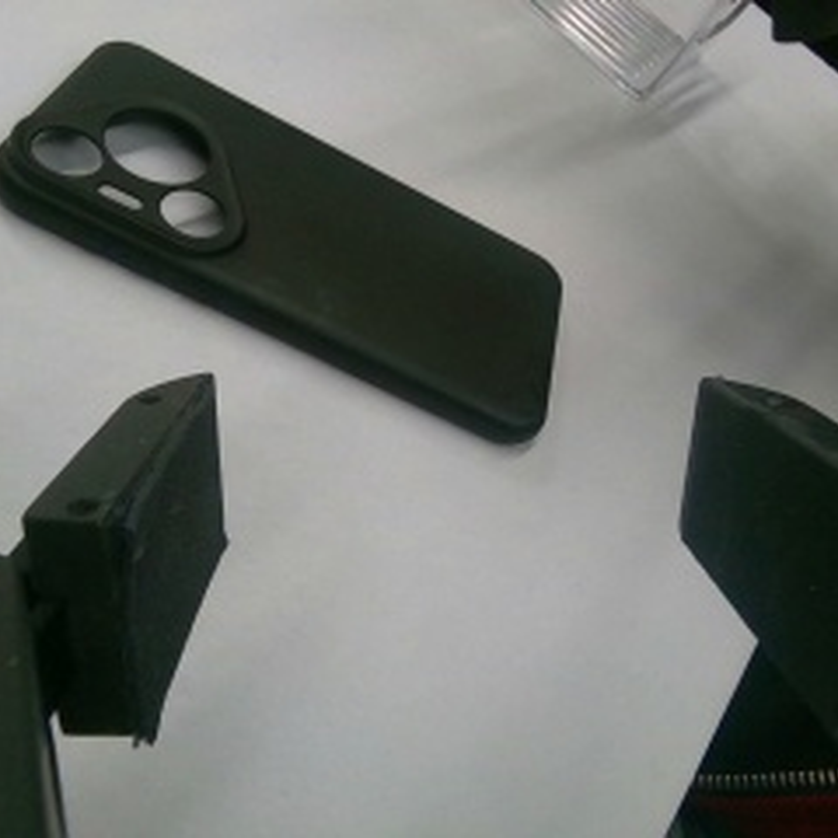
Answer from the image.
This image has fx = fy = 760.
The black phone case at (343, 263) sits 21.9 centimeters from the camera.
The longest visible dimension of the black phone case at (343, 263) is 16.0 centimeters.
